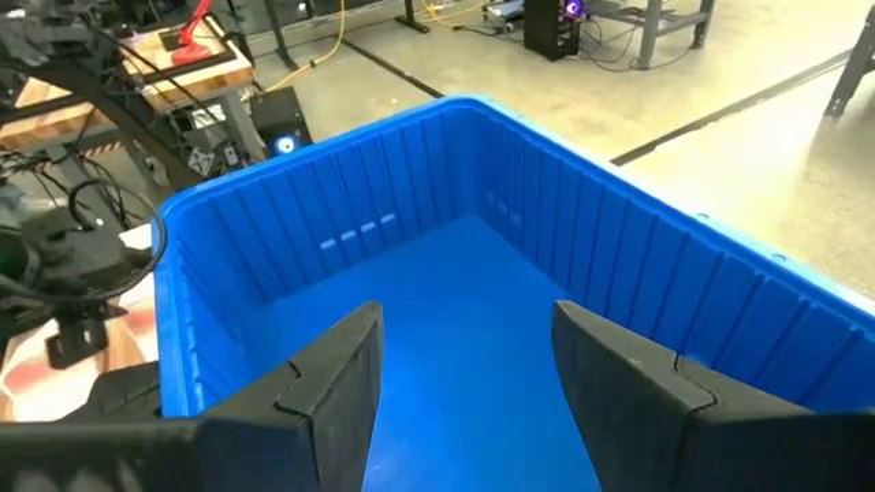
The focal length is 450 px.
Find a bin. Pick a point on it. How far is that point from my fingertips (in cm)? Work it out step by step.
Where the fingertips would meet: at (478, 320), depth ≈ 10.9 cm
Bin: at (451, 260), depth ≈ 67.2 cm
Ahead = object depth − fingertip depth = 67.2 − 10.9 = 56.3 cm
Right of the fingertips ≈ 1.4 cm
Down from the fingertips ≈ 0.5 cm
Distance = √(ahead² + right² + down²) = √(56.3² + 1.4² + 0.5²) = 56.3 cm
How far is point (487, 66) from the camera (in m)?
3.87
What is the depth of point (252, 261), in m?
0.61
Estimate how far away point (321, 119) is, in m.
3.56
